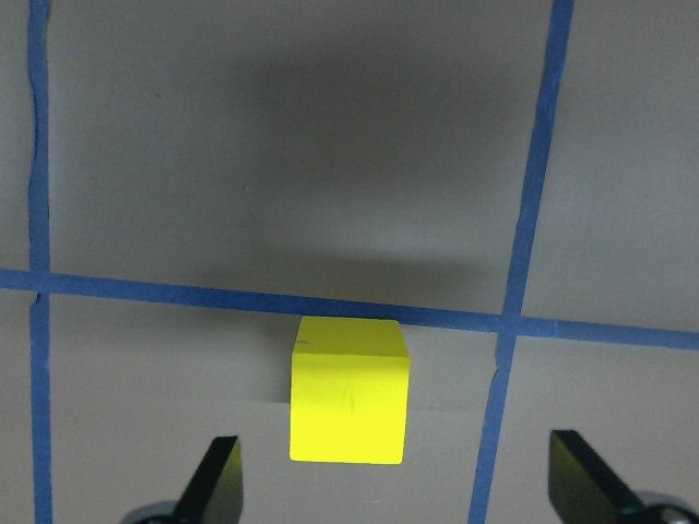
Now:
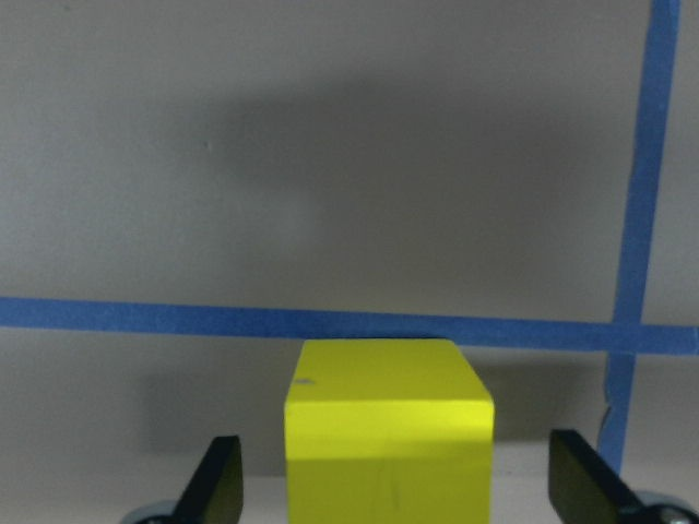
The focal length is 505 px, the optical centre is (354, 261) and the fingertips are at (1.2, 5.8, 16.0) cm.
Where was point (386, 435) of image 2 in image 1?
[349, 375]
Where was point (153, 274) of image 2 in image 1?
[205, 267]
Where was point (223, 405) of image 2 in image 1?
[249, 357]
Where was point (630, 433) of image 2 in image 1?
[510, 387]
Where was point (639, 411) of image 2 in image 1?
[517, 373]
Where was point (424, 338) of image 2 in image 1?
[379, 319]
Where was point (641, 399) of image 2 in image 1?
[519, 365]
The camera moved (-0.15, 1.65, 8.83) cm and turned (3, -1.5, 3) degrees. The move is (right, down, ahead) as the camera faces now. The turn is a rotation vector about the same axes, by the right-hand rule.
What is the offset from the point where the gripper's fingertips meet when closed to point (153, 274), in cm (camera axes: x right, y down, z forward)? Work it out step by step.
In image 1: (205, 267)
Lens distortion: small
With the camera's turn undone = (205, 267) rotated by (-3, 1.5, -3) degrees = (220, 301)
Parallax in x = 220 - 153 = 67 px
Pixels from centre = 220 - 354 = -134 px
Depth = (focal length * move right - pixels from centre * move ahead) / parallax = (505 * (-0.15) - (-134) * 8.83) / 67 = (-75.75 - (-1183.22)) / 67 = 1107.47 / 67 = 16.5 cm
Right of the camera = (x - centre x) * depth / focal length = (153 - 354) * 16.5 / 505 = -6.6 cm
Down from the camera = (y - centre y) * depth / focal length = (274 - 261) * 16.5 / 505 = 0.4 cm
From the fingertips = (right, down, depth) - fingertips = (-6.6, 0.4, 16.5) - (1.2, 5.8, 16.0) = (-7.8, -5.4, 0.5) cm
Is that point where the fingertips would close? no
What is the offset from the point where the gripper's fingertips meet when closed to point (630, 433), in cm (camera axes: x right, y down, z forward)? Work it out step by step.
In image 1: (510, 387)
Lens distortion: small
With the camera's turn undone = (510, 387) rotated by (-3, 1.5, -3) degrees = (534, 408)
Parallax in x = 534 - 630 = -96 px
Pixels from centre = 534 - 354 = 180 px
Depth = (focal length * move right - pixels from centre * move ahead) / parallax = (505 * (-0.15) - 180 * 8.83) / (-96) = (-75.75 - 1589.4) / (-96) = -1665.15 / (-96) = 17.3 cm
Right of the camera = (x - centre x) * depth / focal length = (630 - 354) * 17.3 / 505 = 9.5 cm
Down from the camera = (y - centre y) * depth / focal length = (433 - 261) * 17.3 / 505 = 5.9 cm
From the fingertips = (right, down, depth) - fingertips = (9.5, 5.9, 17.3) - (1.2, 5.8, 16.0) = (8.3, 0.1, 1.3) cm
Is that point where the fingertips would close? no
